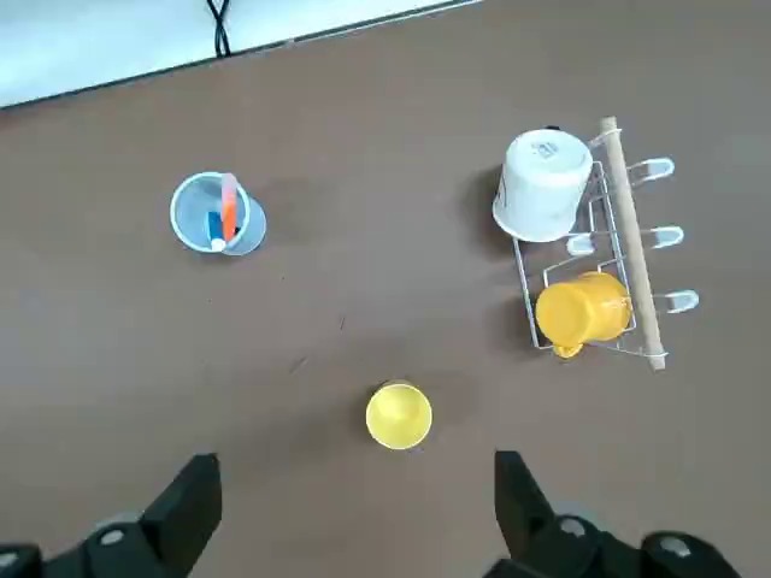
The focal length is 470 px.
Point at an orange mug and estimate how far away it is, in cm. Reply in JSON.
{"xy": [583, 310], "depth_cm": 45.8}
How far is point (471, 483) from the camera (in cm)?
62.0
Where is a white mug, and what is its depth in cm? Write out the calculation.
Location: (542, 184)
Endpoints: (526, 241), (557, 130)
Apparent size = √((557 − 526)² + (241 − 130)²) = 115 px
Real size ≈ 12.0 cm
Depth = focal length × real size / apparent size = 470 × 12.0 / 115 = 49.0 cm
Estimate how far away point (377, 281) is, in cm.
61.8
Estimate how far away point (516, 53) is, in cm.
61.5
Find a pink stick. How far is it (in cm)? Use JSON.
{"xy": [229, 210], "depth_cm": 53.1}
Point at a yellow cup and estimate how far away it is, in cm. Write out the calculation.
Location: (400, 416)
Endpoints: (399, 382), (399, 449)
Apparent size = 449 − 382 = 67 px
Real size ≈ 7.8 cm
Depth = focal length × real size / apparent size = 470 × 7.8 / 67 = 54.7 cm
